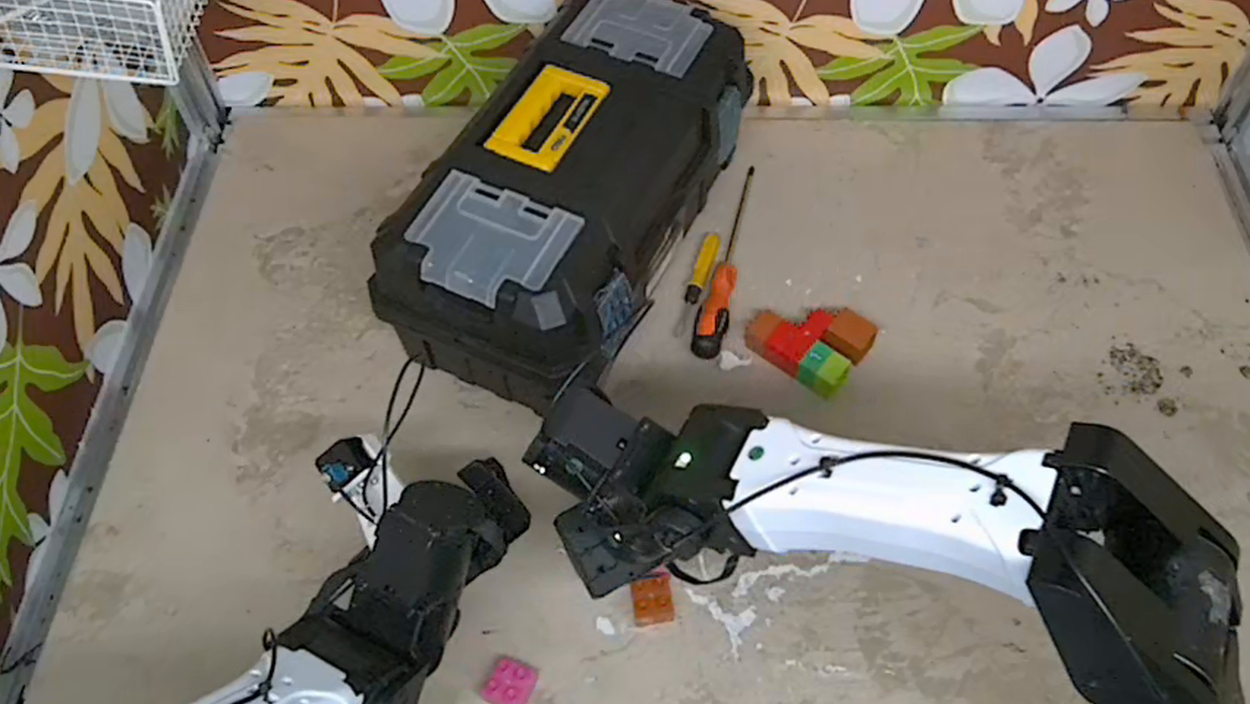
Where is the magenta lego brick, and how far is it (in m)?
(509, 684), 0.825 m
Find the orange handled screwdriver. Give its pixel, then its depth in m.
(718, 295), 1.056 m
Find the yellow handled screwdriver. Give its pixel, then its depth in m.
(708, 254), 1.092 m
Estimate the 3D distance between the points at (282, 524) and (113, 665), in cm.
16.0
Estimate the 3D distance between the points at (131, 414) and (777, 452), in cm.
68.9
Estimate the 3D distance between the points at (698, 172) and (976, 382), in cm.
33.1
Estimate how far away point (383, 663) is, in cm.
65.9
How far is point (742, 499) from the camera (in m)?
0.59
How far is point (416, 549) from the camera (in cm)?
67.2
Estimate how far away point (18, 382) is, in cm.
91.3
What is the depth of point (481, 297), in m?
0.86
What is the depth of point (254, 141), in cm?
123.3
